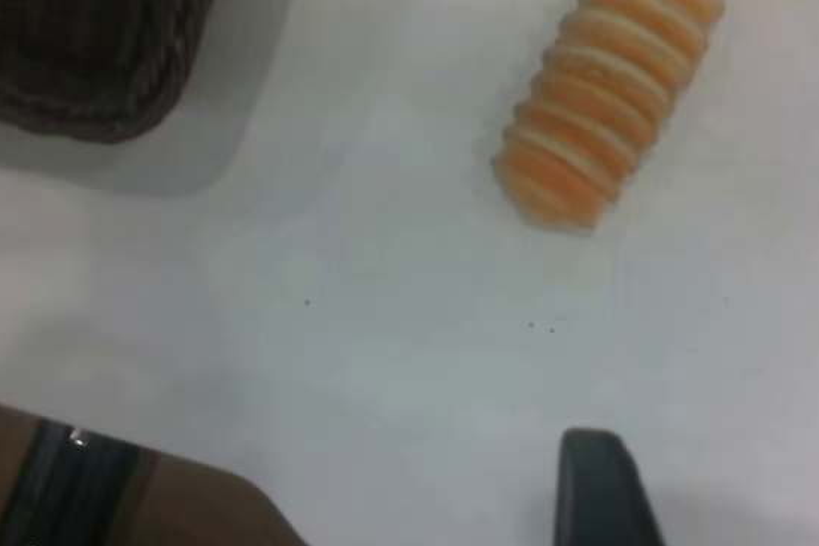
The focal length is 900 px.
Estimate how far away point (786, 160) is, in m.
0.427
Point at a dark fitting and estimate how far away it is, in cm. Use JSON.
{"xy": [103, 516], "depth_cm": 126.0}
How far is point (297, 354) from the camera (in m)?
0.429
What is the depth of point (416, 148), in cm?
44.8
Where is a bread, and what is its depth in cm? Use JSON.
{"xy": [610, 81], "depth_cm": 40.2}
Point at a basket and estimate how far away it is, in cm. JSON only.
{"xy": [72, 24], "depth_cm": 47.8}
